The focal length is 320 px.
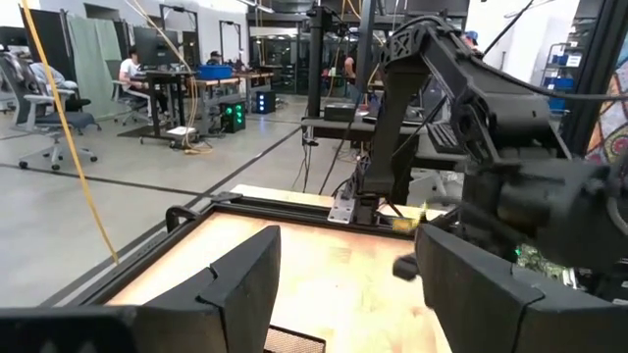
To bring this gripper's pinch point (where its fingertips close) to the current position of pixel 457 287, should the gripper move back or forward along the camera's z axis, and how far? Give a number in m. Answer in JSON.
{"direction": "back", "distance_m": 0.029}

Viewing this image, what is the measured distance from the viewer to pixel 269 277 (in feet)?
0.294

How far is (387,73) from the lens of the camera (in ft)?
1.640

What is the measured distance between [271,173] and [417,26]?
3090 millimetres

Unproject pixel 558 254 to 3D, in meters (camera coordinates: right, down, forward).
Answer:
(0.173, 0.054, 0.225)

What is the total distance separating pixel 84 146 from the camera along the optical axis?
13.144 feet

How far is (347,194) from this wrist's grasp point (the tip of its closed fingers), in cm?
69.4

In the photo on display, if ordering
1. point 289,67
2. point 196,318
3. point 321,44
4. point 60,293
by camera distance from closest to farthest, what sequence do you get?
point 196,318 → point 321,44 → point 60,293 → point 289,67

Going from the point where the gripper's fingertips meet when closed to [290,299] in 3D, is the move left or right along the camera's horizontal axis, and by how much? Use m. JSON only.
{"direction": "left", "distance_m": 0.051}

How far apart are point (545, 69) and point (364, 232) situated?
20.256 feet

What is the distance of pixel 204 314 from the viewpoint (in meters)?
0.053

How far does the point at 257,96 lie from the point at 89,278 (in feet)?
15.160

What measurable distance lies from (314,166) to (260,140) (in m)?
1.417

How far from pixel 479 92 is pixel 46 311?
0.329 metres

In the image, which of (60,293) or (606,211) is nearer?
(606,211)

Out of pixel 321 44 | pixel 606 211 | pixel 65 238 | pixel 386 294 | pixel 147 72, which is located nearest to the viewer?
pixel 606 211

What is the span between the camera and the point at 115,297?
49.4 cm

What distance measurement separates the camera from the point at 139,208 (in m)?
2.579

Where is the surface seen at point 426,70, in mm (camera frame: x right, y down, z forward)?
(170, -169, 488)

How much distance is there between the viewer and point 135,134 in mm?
4523

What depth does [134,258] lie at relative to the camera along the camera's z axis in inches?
22.46

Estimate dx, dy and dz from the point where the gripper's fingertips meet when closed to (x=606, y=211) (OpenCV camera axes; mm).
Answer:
(189, 3, 105)

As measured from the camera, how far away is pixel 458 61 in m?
0.354

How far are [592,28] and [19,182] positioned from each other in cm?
402.7

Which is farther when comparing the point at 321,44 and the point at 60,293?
the point at 60,293

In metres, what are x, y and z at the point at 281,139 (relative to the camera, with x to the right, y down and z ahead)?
(-0.526, -0.591, 4.725)

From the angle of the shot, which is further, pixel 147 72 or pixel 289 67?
pixel 289 67
